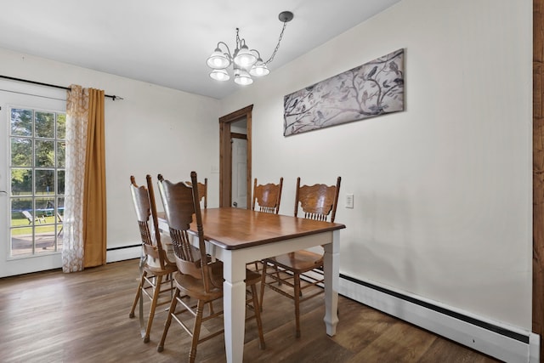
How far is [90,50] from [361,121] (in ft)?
9.61

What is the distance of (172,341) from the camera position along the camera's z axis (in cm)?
164

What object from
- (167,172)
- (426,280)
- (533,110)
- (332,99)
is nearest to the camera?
(533,110)

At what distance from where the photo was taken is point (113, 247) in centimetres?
329

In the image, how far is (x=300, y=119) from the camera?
2.78m

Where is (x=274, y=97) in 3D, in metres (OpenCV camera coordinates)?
(0.03, -1.07, 3.18)

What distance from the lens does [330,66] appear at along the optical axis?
2494 millimetres

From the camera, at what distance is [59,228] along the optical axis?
3.00m

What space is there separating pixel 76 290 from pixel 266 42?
307 centimetres

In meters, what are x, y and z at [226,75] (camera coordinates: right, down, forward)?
(-0.39, -0.91, 2.15)

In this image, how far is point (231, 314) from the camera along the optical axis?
4.00 ft

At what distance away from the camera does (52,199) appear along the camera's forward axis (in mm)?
2953

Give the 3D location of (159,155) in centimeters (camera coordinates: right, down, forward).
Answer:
(-167, -39, 369)

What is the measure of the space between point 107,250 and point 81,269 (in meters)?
0.34

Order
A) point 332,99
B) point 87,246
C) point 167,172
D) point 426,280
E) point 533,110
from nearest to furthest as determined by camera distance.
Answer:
point 533,110
point 426,280
point 332,99
point 87,246
point 167,172

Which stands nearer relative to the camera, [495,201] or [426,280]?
[495,201]

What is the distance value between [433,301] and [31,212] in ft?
13.3

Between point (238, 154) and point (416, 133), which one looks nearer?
point (416, 133)

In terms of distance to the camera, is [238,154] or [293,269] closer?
[293,269]

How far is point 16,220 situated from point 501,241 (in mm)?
4384

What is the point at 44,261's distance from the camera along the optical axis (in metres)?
2.91

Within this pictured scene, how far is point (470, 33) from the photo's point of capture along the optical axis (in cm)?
161

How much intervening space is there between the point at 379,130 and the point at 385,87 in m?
0.34
